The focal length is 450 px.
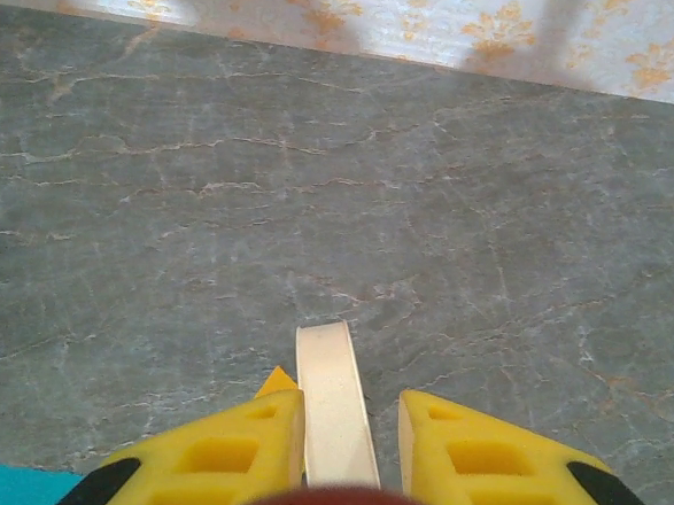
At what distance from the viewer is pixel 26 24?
0.355 metres

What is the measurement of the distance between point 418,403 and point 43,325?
0.243 metres

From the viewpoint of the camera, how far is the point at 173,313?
261mm

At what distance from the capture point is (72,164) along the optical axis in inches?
11.80

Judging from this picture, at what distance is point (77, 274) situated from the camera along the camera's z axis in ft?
0.871

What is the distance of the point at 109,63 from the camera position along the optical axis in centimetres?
34.5

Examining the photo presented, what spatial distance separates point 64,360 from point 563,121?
1.299 feet

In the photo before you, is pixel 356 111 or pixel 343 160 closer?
pixel 343 160

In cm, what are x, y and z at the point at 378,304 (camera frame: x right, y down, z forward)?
(2.6, 3.2, 27.6)

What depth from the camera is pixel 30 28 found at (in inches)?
13.90

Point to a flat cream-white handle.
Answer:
[334, 402]

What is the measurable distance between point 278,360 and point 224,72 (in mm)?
232

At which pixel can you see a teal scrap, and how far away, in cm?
[15,494], 21.5 cm

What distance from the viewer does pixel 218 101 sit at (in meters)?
0.338

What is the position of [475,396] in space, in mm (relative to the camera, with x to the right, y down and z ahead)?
(80, 83, 255)

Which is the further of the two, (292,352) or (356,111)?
(356,111)

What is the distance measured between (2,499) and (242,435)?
21.4cm

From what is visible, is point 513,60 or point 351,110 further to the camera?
point 513,60

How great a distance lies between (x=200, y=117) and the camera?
32.9 centimetres
